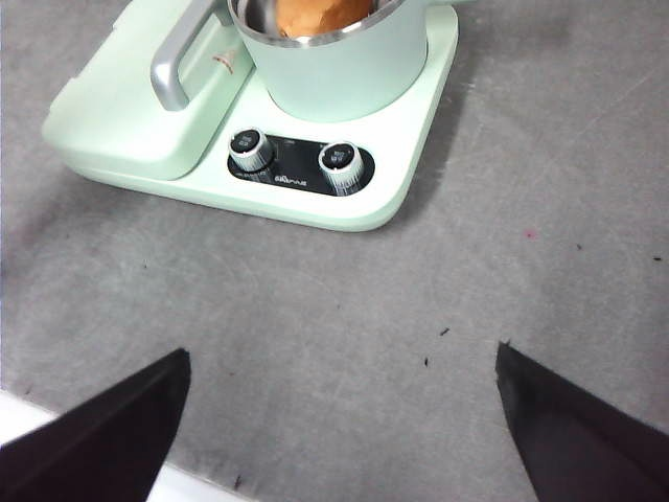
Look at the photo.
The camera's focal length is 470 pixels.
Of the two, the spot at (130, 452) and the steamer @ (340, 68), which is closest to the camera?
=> The spot at (130, 452).
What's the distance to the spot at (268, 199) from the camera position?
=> Approx. 387mm.
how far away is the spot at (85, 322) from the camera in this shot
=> Approx. 436mm.
